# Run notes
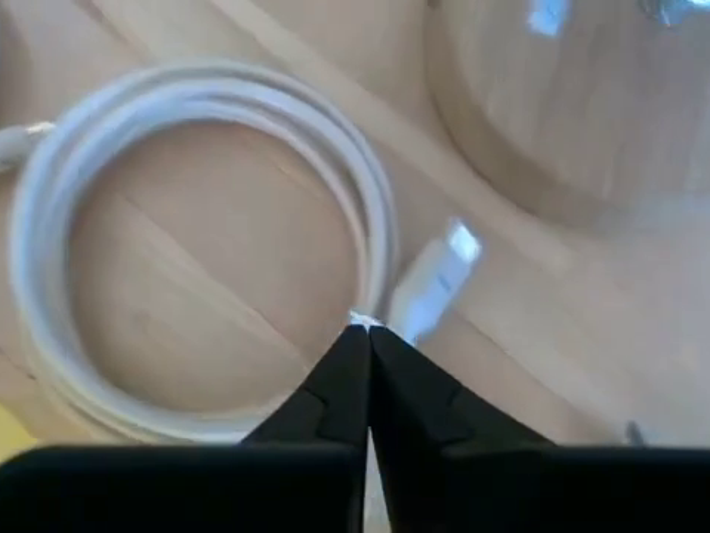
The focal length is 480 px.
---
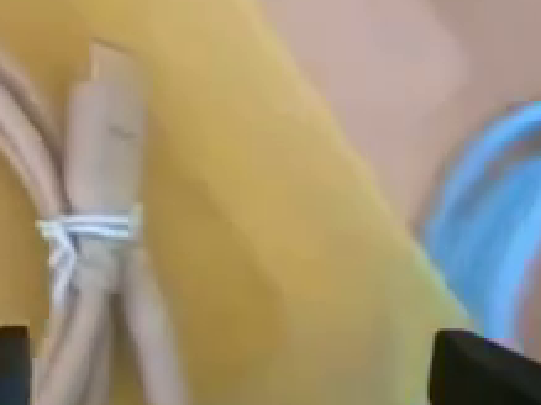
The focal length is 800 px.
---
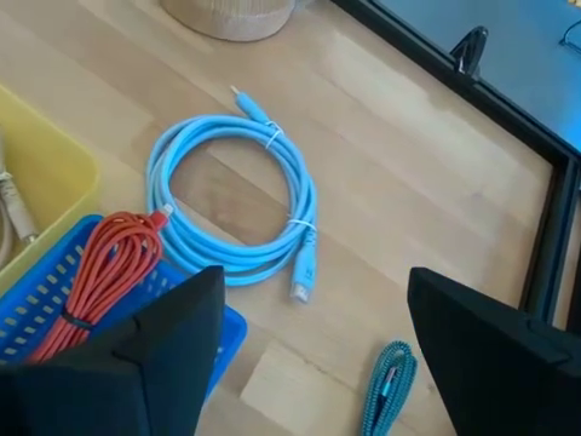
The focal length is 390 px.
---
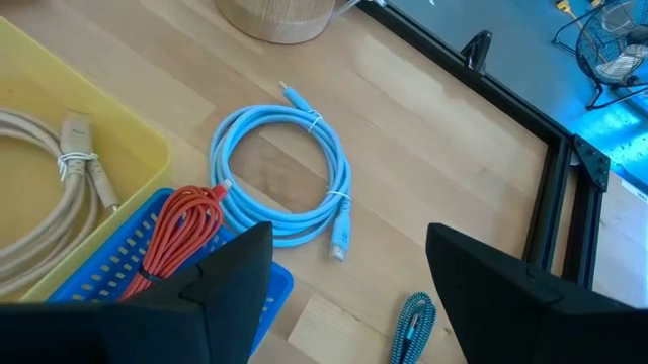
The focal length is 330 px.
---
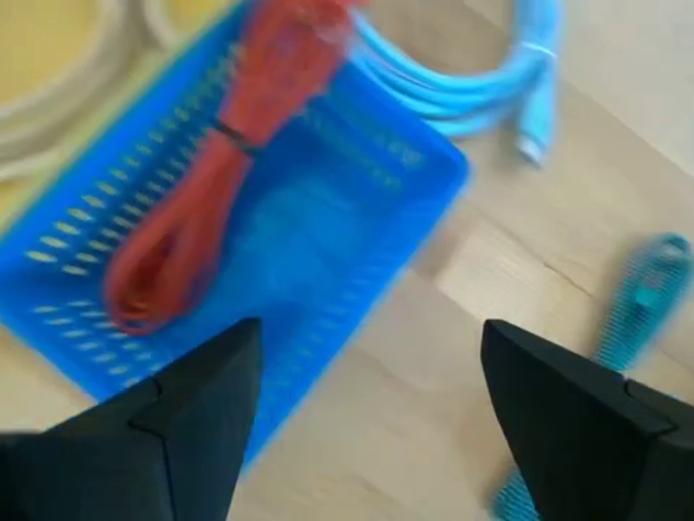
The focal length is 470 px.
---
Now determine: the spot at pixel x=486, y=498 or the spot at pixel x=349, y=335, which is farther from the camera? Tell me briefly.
Farther: the spot at pixel x=486, y=498

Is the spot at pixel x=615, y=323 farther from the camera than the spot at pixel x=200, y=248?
yes

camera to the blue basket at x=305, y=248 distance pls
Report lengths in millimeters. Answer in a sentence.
It's about 230 millimeters away.

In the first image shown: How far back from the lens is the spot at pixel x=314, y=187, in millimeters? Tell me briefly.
About 183 millimeters.

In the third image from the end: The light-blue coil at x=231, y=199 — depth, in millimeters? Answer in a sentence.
I'd say 314 millimeters.

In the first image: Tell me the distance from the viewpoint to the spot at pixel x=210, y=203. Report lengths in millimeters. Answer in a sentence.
Its depth is about 181 millimeters.

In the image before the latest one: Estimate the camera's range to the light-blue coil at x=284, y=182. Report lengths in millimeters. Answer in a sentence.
I'd say 315 millimeters.

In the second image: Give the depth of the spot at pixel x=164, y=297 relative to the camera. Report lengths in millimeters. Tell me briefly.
Roughly 205 millimeters.

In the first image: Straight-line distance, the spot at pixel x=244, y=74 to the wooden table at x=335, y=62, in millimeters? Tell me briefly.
Looks like 36 millimeters.

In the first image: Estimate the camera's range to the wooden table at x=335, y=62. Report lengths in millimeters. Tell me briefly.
Depth: 188 millimeters.

